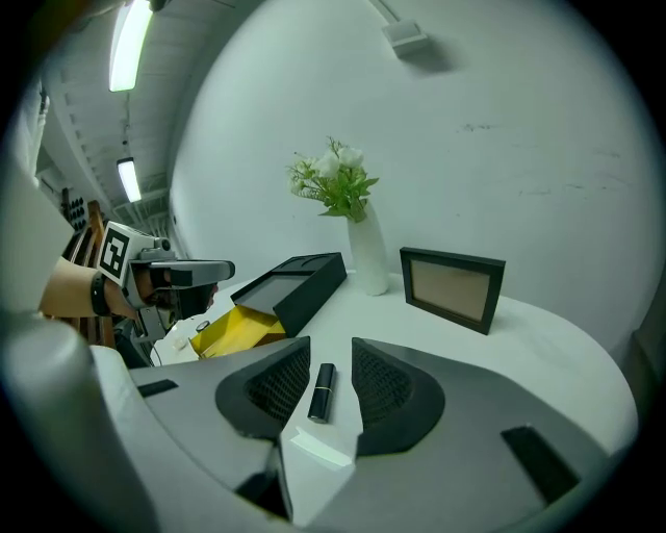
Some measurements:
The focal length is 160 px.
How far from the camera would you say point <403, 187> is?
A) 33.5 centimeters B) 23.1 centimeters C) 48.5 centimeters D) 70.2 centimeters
A
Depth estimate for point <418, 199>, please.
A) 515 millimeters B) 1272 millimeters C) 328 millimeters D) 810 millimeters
C
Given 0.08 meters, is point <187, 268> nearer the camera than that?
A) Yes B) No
B
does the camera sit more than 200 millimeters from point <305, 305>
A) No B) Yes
B
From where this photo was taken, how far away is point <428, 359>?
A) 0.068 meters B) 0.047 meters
A
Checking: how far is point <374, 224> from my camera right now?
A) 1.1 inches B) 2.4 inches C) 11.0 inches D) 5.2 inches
C
